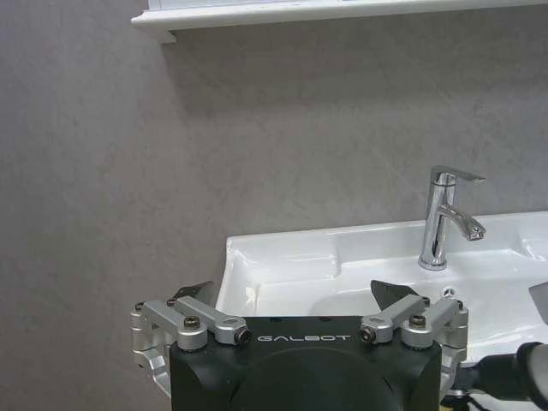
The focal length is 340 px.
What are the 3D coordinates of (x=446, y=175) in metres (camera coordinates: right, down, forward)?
(0.290, -0.061, 0.564)

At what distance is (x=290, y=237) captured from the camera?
26.25 inches

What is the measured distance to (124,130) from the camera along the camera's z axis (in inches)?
24.39

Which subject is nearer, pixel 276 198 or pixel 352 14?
pixel 352 14

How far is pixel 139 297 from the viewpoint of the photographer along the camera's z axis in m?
0.723

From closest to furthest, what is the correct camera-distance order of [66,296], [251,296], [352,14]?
[352,14]
[251,296]
[66,296]

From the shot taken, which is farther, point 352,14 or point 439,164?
point 439,164

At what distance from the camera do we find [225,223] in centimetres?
67.6

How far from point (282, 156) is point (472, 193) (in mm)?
394

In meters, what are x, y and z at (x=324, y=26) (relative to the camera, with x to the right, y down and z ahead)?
(0.085, -0.318, 0.575)

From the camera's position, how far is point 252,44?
579 millimetres

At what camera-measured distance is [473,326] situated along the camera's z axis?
59.7 centimetres

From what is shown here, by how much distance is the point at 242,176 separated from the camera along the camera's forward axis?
649 mm

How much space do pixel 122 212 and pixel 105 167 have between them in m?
0.093

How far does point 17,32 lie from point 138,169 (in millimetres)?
295

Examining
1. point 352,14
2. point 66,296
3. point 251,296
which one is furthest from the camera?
point 66,296

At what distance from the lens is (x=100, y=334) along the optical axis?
2.462 ft

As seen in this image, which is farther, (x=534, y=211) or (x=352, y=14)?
(x=534, y=211)

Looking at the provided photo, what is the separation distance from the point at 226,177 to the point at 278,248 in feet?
0.562

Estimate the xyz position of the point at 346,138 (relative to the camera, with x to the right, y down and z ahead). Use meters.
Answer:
(0.135, -0.138, 0.634)

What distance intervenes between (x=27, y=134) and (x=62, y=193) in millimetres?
120

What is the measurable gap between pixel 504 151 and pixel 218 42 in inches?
22.93

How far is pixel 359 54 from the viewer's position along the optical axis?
1.937 feet
